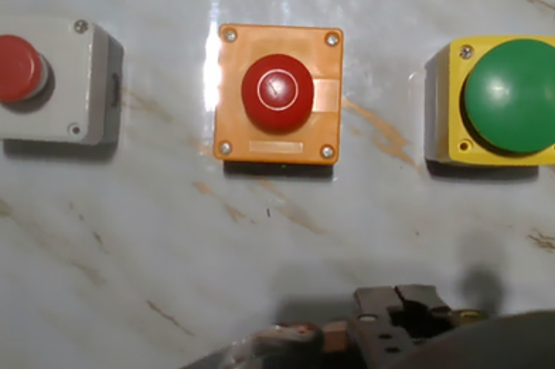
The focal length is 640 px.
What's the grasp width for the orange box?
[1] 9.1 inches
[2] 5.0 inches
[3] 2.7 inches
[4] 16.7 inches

3

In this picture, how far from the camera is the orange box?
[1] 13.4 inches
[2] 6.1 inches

1

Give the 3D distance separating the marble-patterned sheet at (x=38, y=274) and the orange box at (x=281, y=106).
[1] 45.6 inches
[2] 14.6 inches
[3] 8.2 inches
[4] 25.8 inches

3

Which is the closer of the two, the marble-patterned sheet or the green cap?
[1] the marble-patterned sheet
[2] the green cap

2

